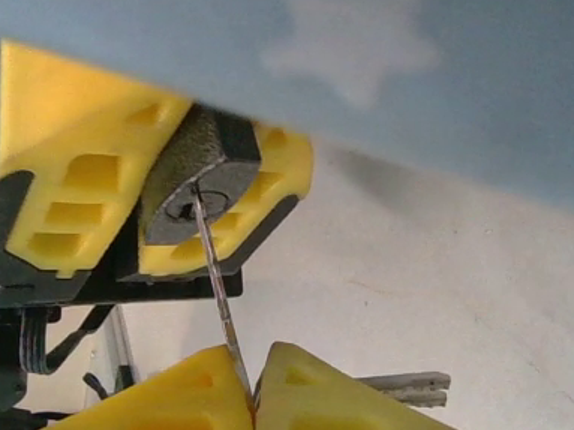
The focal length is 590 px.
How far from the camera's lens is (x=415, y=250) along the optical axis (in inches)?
6.72

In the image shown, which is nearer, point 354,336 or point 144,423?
point 144,423

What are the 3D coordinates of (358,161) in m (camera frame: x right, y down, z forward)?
(0.024, -0.018, 0.200)

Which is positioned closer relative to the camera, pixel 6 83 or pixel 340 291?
pixel 6 83

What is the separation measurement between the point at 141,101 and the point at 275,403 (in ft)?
0.148

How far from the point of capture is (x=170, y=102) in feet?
0.279

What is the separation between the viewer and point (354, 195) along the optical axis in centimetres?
20.2

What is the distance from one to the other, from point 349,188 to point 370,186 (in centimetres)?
1.3

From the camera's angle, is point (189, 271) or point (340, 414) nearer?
point (340, 414)

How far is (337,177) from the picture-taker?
0.213 meters

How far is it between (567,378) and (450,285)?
1.51 inches

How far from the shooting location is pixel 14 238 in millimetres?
102

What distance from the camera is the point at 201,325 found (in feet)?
1.162

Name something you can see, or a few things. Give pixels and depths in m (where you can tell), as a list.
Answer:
- padlock [212, 162]: 0.090 m
- key [221, 289]

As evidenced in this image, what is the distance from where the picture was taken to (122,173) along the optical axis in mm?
98

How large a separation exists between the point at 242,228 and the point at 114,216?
28mm

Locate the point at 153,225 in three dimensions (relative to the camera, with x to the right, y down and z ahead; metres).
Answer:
(-0.024, 0.002, 0.105)

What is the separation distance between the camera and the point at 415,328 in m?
0.169
